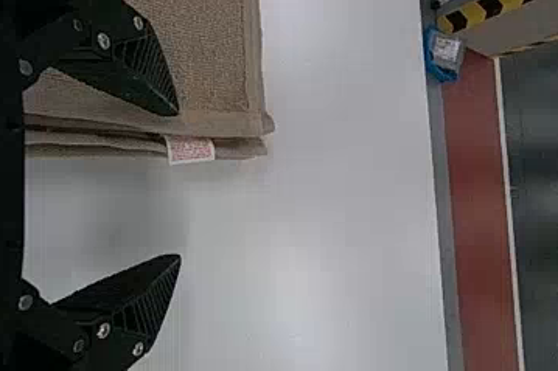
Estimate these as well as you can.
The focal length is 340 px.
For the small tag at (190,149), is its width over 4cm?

no

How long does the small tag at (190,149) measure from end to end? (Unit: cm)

3cm

